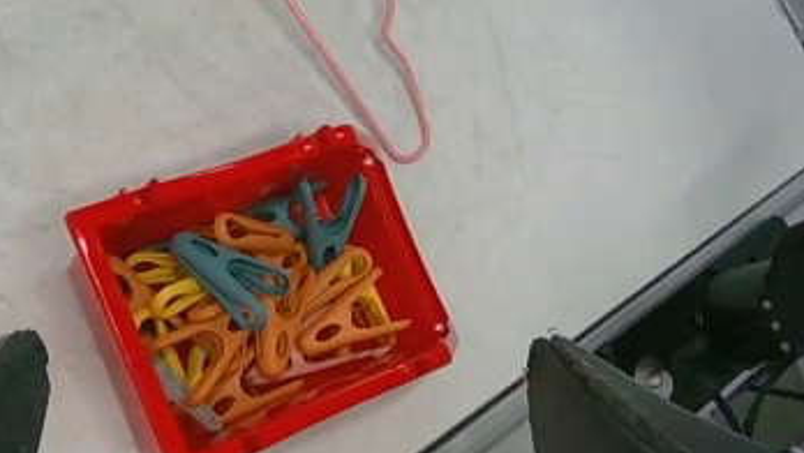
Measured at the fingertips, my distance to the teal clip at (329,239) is 30.8 cm.
